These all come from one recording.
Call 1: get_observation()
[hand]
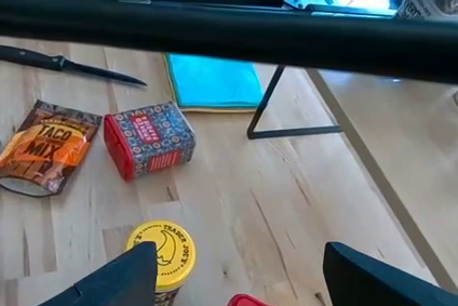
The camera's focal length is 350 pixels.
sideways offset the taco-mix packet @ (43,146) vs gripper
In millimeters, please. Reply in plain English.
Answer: From here, 185 mm to the left.
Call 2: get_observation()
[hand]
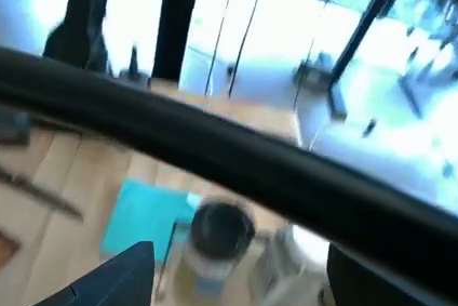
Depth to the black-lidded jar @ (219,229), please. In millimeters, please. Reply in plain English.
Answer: Maybe 237 mm.
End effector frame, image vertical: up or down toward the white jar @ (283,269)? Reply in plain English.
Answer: The answer is down.
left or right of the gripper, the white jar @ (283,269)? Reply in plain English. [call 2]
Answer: From what I can see, right.
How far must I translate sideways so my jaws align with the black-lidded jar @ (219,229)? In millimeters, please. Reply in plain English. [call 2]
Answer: Estimate: 3 mm to the left.
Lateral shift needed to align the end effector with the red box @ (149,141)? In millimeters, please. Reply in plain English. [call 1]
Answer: Something like 73 mm to the left.
